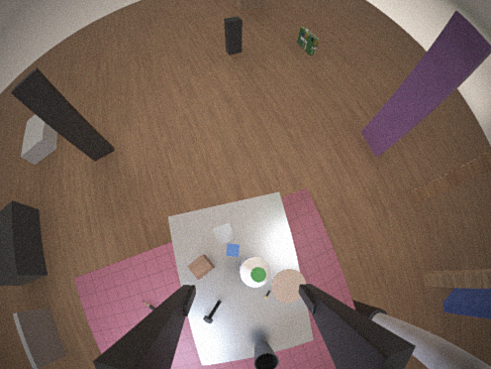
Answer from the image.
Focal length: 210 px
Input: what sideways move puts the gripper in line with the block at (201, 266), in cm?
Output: It's 9.6 cm to the left.
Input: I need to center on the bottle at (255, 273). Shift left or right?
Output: It's right for the bottle at (255, 273).
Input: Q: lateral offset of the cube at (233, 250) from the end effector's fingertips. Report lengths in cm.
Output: 1.3 cm to the left to line up with the cube at (233, 250).
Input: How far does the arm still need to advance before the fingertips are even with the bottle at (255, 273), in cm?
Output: It's 24.5 cm.
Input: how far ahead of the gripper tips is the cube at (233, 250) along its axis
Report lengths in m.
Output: I'd say 0.428 m.
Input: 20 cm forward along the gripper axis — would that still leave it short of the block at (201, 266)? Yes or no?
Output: Yes.
